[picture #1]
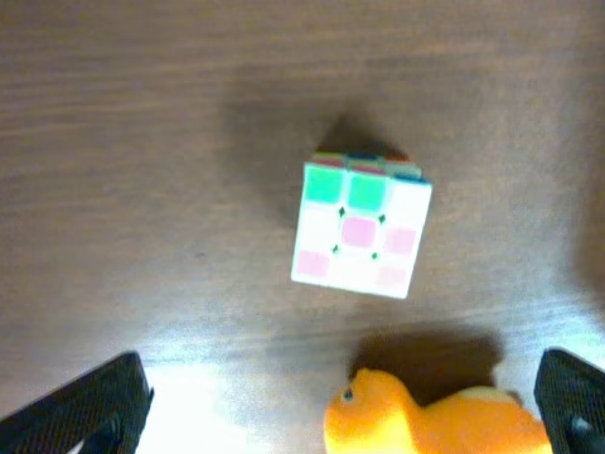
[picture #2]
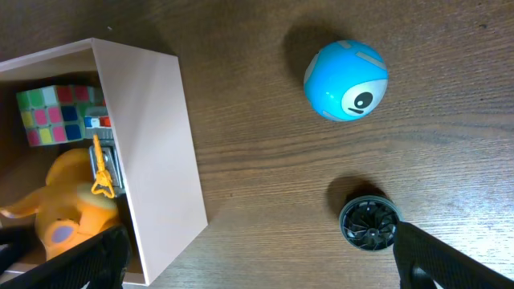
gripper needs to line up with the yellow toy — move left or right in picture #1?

right

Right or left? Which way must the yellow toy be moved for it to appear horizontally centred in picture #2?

right

